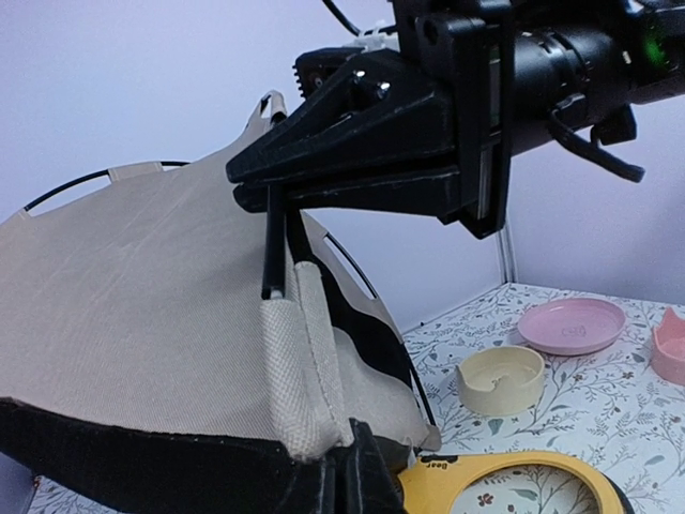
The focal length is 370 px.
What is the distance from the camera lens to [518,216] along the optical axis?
85.7 cm

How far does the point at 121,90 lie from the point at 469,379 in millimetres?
751

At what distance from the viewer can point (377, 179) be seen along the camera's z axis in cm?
12.2

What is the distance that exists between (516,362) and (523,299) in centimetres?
30.8

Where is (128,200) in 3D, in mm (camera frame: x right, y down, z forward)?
(-194, -47, 296)

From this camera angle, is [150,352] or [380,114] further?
[150,352]

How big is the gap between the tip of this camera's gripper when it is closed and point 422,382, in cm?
48.9

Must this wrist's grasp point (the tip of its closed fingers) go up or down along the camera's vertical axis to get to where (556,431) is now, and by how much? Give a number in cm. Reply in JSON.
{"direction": "down", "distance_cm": 15.7}

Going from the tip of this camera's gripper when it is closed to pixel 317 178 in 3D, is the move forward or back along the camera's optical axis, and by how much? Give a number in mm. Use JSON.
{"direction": "forward", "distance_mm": 31}

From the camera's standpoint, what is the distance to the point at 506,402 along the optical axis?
39.9cm

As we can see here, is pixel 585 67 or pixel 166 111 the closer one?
pixel 585 67

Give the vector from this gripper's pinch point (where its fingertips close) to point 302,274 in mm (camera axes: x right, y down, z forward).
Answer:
(-11, -45, 11)

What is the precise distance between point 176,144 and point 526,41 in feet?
1.969

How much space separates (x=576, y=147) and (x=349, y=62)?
99 millimetres

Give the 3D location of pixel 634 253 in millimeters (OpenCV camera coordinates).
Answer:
(600, 2, 577)

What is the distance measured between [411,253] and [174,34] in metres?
0.667

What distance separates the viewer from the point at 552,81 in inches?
4.64

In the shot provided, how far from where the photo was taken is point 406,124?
106 mm

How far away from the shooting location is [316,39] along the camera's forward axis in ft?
2.231

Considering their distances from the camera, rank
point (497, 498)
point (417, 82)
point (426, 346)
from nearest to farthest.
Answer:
point (417, 82), point (497, 498), point (426, 346)

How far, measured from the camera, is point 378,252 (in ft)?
2.469

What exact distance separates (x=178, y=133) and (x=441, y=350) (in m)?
0.615

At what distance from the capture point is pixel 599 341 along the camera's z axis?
475 millimetres

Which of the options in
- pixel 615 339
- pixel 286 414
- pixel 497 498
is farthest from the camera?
pixel 615 339

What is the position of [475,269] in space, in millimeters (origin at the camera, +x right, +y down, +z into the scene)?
(341, 43, 872)

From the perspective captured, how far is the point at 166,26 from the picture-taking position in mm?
554

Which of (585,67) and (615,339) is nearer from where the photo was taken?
(585,67)
